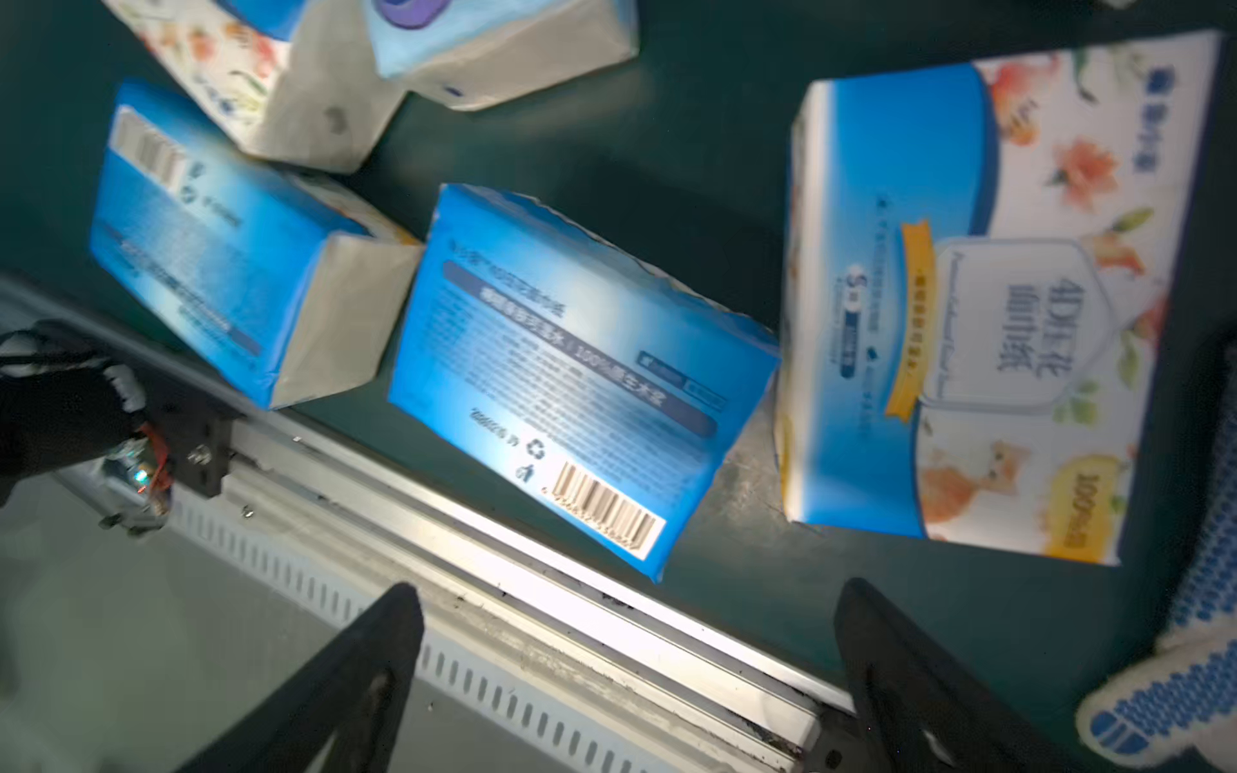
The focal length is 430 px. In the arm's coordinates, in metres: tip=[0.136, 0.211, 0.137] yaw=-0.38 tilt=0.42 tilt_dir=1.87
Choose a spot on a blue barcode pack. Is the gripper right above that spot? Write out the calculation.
Blue barcode pack: at (594, 379)
Where the gripper would land: (666, 497)
Offset right in the picture ≈ -0.027 m
Offset up in the picture ≈ 0.038 m
Picture right, in the arm's axes = (cos(yaw), sin(yaw)) = (cos(-0.38), sin(-0.38)) = (0.929, -0.371)
Picture up, in the arm's axes = (-sin(yaw), cos(yaw)) = (0.371, 0.929)
Move = offset right × picture right + offset up × picture up = -0.027 × (0.929, -0.371) + 0.038 × (0.371, 0.929) = (-0.011, 0.045) m
New position = tip + move = (0.136, 0.211) + (-0.011, 0.045) = (0.125, 0.256) m
Length of the move = √((-0.011)² + 0.045²) = 0.046 m
Lined up (within 0.02 m)? 0.046 ≥ 0.02, so no
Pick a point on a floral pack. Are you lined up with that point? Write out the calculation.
Floral pack: at (989, 186)
Where the gripper would land: (666, 497)
Offset right in the picture ≈ 0.086 m
Offset up in the picture ≈ 0.092 m
Picture right, in the arm's axes = (cos(yaw), sin(yaw)) = (cos(-0.38), sin(-0.38)) = (0.929, -0.371)
Picture up, in the arm's axes = (-sin(yaw), cos(yaw)) = (0.371, 0.929)
Move = offset right × picture right + offset up × picture up = 0.086 × (0.929, -0.371) + 0.092 × (0.371, 0.929) = (0.114, 0.054) m
New position = tip + move = (0.136, 0.211) + (0.114, 0.054) = (0.250, 0.265) m
Length of the move = √(0.114² + 0.054²) = 0.126 m
Lined up (within 0.02 m)? 0.126 ≥ 0.02, so no
